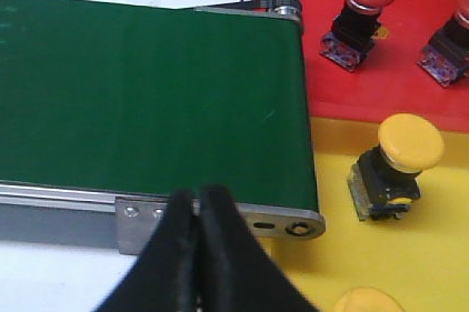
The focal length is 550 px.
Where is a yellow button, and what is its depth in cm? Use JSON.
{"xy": [411, 143], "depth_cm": 31.9}
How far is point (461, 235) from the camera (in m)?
0.367
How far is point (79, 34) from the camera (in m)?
0.362
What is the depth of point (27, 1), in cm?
37.7
